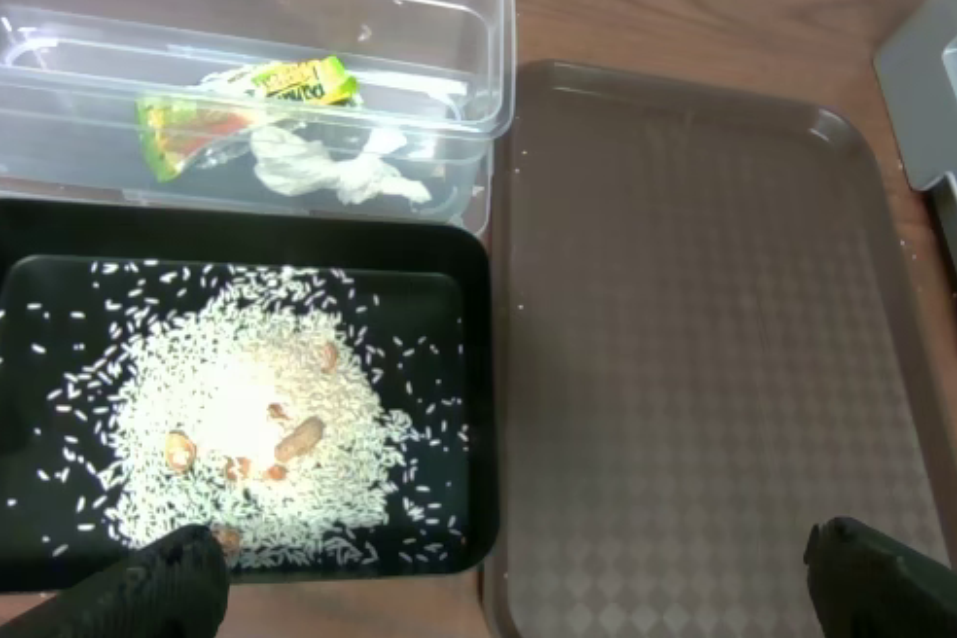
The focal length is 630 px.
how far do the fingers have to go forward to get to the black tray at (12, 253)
Around 0.250 m to go.
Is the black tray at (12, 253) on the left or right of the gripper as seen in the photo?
Easy: left.
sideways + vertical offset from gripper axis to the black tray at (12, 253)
The gripper should go 0.270 m to the left and 0.039 m down.
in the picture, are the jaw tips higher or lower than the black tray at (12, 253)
The jaw tips are lower in the picture.
